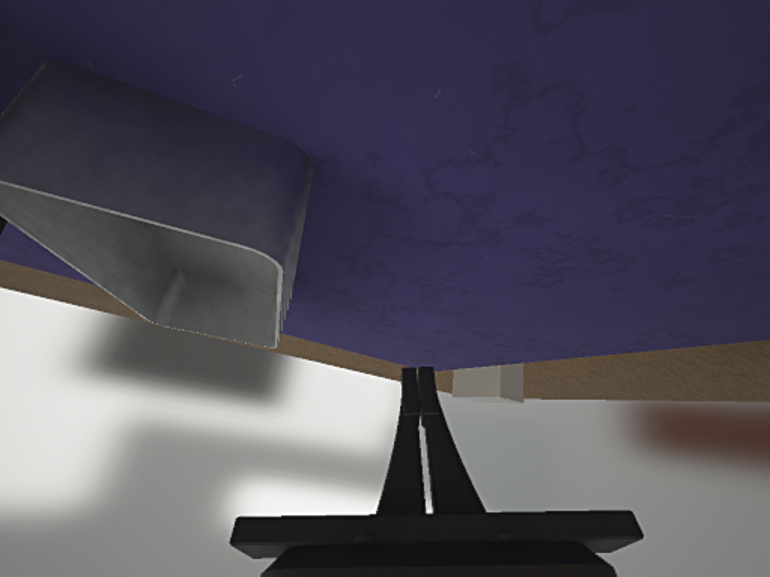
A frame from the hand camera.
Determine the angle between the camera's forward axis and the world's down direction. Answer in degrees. 67°
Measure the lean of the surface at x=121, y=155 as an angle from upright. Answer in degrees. 0°
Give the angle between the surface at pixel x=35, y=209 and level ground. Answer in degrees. 90°
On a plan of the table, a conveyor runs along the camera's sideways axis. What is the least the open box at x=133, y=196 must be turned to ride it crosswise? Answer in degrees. 14°
